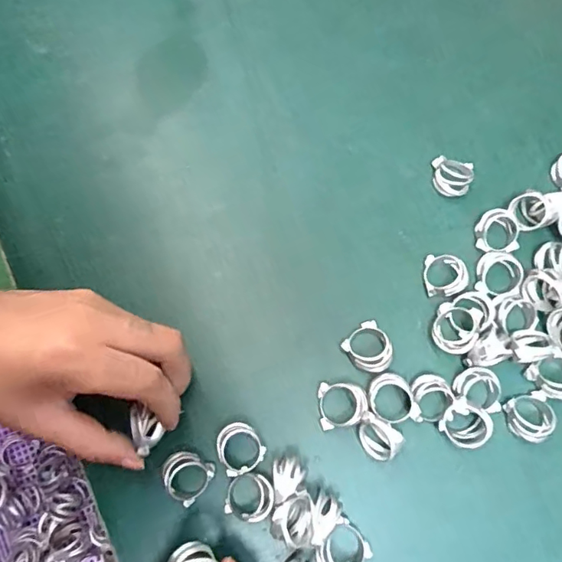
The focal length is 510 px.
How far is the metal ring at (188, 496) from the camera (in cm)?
25.4
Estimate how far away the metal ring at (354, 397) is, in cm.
26.5
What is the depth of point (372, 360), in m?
0.267
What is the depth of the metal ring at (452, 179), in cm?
30.3
